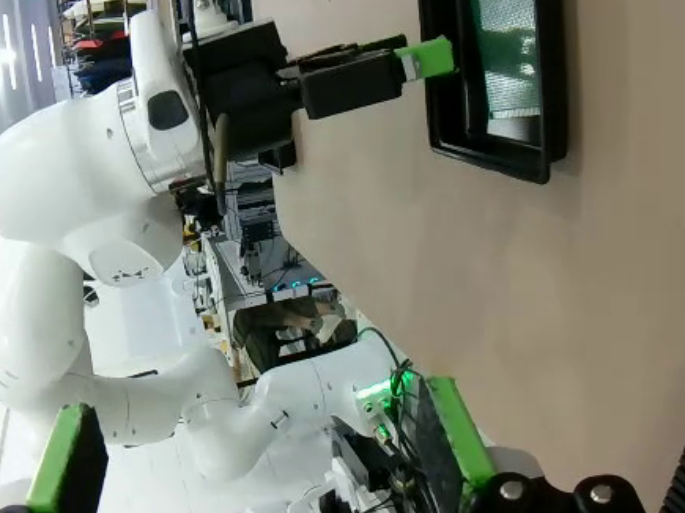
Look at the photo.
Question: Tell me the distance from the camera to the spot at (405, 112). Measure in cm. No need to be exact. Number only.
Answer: 53

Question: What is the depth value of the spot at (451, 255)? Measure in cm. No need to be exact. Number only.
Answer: 51

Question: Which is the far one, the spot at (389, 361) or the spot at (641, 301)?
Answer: spot at (389, 361)

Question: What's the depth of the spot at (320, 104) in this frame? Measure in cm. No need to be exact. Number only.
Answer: 34

